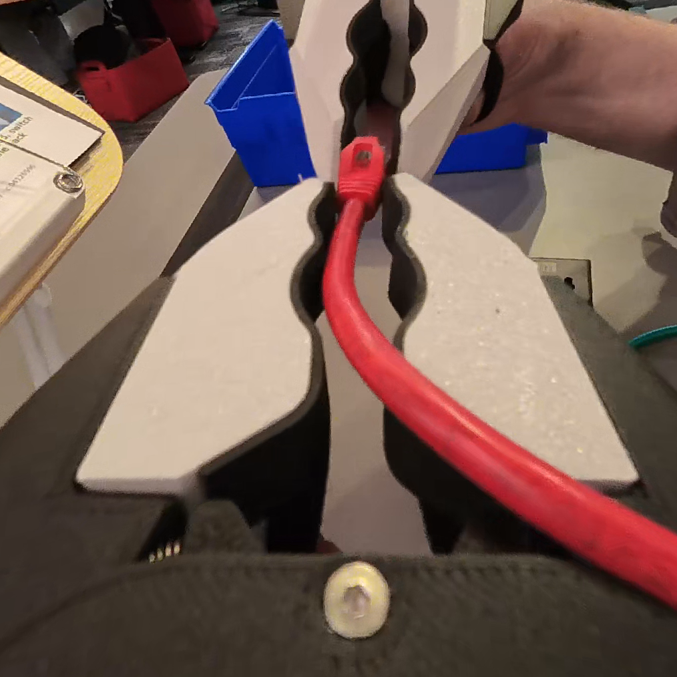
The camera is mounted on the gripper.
1. For the blue bin at (x=259, y=113) and the spot at pixel (x=530, y=632), whose distance to the camera is larger?
The blue bin at (x=259, y=113) is deeper.
2. Is the distance from the camera to the spot at pixel (x=215, y=342) smaller than the distance from the camera to the spot at pixel (x=364, y=107)? Return a boolean.
true
3. Guess how far the spot at pixel (x=590, y=402) is from the lens. Answer in millimeters.
74 millimeters.
4. Camera distance of the spot at pixel (x=97, y=623)? Answer in millimeters.
It's roughly 55 millimeters from the lens.
5. By how much does the camera's distance to the spot at pixel (x=400, y=143) exceed its distance to the spot at pixel (x=111, y=489)? Answer in millimeters.
Estimated 75 millimeters.
6. Estimate the distance that separates the spot at pixel (x=97, y=623) and the blue bin at (x=259, y=113). Answer in millimeters.
Somewhere around 456 millimeters.
